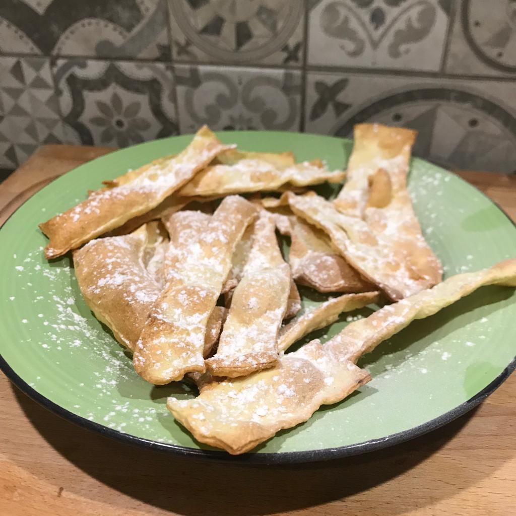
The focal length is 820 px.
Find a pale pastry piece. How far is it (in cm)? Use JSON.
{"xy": [267, 400], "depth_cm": 37.1}
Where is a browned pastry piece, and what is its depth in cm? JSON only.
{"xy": [129, 195], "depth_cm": 47.3}
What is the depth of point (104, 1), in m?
0.565
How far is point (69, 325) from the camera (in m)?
0.420
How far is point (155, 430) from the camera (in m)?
0.361
